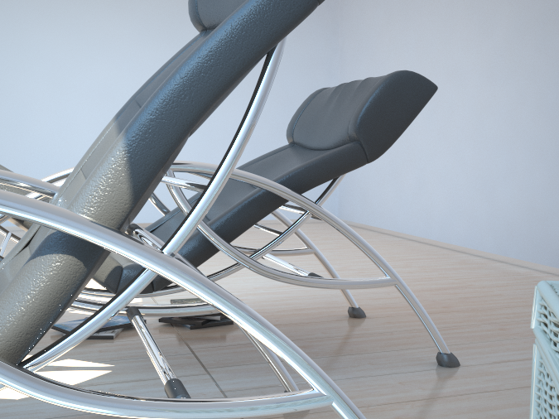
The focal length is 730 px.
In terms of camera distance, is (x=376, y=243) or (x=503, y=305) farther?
(x=376, y=243)

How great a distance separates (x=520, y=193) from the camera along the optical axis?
4.51 meters

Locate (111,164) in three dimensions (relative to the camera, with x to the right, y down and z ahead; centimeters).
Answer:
(-25, -7, 112)

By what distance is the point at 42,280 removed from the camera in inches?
42.6

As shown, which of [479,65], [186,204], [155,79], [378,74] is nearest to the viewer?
[155,79]

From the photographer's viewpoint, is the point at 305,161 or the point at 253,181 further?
the point at 305,161

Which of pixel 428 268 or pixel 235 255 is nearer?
pixel 235 255

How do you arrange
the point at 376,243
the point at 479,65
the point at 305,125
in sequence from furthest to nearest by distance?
the point at 376,243 → the point at 479,65 → the point at 305,125

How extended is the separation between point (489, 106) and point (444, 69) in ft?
2.21

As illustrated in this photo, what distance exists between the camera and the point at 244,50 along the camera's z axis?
1143 mm

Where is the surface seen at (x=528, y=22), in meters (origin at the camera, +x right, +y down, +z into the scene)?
(1.50, -1.13, 4.42)

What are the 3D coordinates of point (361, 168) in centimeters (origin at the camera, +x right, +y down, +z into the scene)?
(77, -38, 685)

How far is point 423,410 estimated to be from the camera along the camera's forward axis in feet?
6.42

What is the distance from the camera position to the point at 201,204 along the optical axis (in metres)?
1.17

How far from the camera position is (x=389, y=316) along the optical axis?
3.11 meters

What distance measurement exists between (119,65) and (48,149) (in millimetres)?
981

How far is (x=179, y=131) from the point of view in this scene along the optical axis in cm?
113

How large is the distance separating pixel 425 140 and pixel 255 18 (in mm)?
4680

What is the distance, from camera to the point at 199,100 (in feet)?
3.73

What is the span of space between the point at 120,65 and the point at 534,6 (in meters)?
3.77

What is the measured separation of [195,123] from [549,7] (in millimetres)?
3661

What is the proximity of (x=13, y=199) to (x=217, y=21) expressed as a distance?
763 millimetres

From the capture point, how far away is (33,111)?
654 cm
